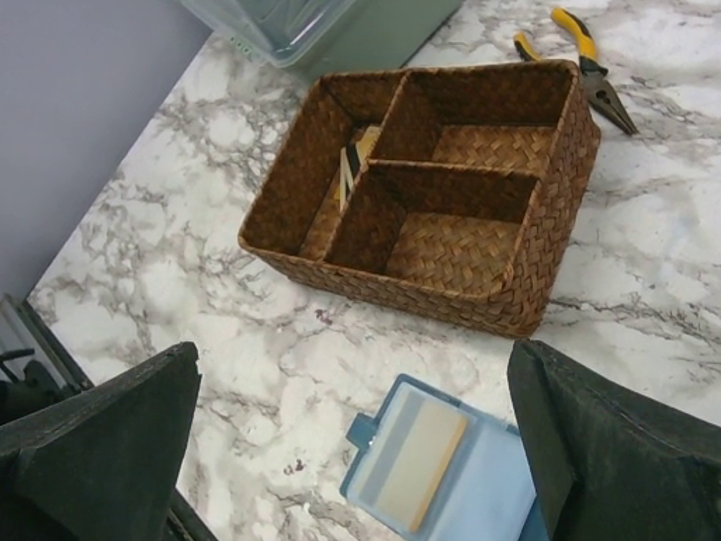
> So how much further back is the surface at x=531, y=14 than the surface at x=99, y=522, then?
Around 438 millimetres, I think.
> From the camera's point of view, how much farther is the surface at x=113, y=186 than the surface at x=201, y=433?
About 308 millimetres further away.
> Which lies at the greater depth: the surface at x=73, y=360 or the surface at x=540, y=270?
Looks like the surface at x=73, y=360.
